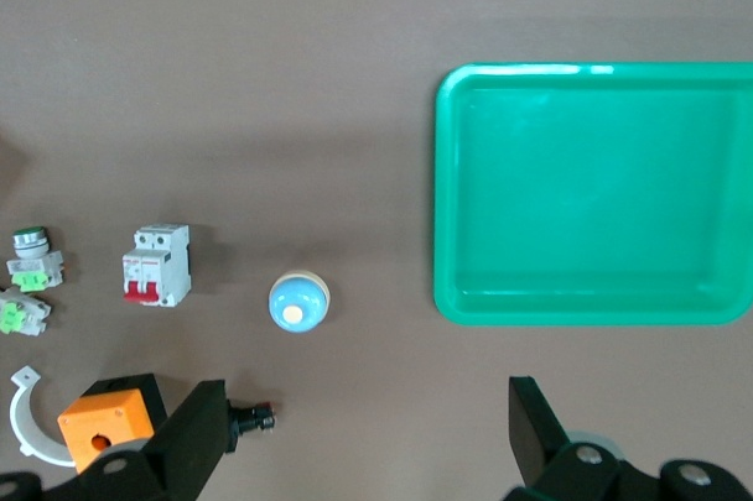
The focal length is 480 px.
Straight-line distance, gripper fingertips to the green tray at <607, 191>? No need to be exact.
41 cm
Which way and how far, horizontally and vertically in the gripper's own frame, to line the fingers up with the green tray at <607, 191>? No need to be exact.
right 23 cm / up 4 cm
